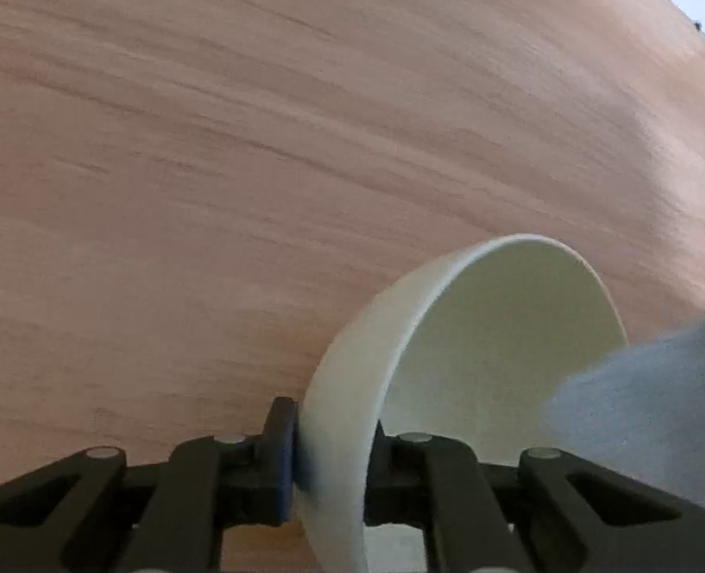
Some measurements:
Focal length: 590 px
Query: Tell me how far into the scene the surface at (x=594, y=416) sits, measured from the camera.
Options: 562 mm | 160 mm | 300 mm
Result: 160 mm
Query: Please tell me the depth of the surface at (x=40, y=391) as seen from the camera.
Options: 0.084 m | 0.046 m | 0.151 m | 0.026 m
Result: 0.151 m
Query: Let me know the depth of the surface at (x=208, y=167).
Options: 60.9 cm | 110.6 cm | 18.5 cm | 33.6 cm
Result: 18.5 cm
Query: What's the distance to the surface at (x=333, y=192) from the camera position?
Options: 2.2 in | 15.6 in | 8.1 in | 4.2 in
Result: 8.1 in
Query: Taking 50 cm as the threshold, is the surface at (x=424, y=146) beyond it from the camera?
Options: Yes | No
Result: No
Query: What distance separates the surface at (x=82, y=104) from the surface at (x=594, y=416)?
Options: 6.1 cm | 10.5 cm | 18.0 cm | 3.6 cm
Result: 18.0 cm
